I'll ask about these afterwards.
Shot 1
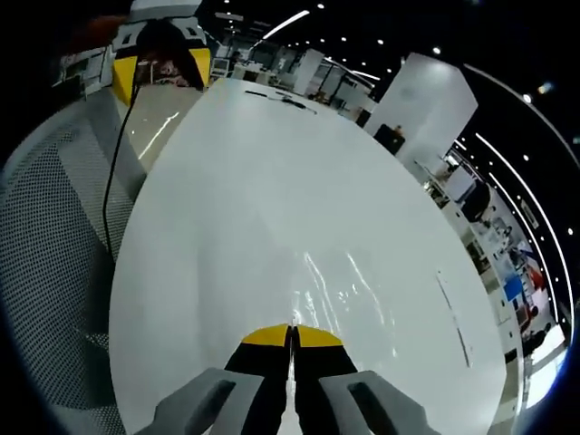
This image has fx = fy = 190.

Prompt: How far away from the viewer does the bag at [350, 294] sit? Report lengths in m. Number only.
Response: 0.232

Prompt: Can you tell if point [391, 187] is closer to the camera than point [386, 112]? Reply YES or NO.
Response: YES

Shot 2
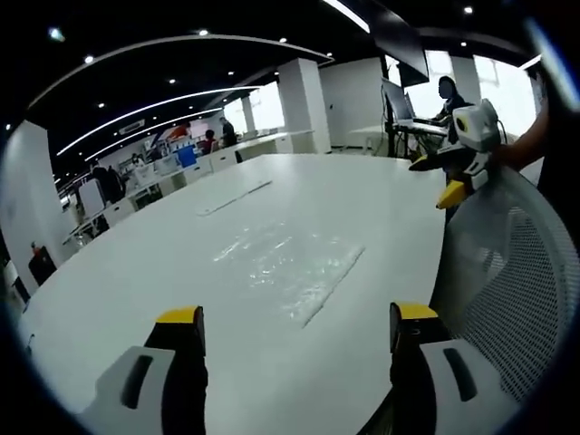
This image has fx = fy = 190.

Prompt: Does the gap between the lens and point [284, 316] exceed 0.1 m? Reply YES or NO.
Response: YES

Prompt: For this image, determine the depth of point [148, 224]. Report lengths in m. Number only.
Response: 0.588

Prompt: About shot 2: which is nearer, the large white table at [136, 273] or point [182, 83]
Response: large white table at [136, 273]

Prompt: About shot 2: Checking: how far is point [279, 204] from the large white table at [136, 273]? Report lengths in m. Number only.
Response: 0.421

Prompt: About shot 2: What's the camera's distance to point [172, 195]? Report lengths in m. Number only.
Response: 0.913

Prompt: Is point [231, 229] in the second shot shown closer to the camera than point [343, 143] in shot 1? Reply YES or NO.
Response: YES

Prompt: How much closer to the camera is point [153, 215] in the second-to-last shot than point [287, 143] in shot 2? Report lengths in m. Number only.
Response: 3.105

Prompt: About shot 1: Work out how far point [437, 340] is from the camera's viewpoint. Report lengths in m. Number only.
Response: 0.231

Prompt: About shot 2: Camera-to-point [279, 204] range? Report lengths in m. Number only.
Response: 0.518

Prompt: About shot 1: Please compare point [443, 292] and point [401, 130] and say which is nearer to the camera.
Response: point [443, 292]

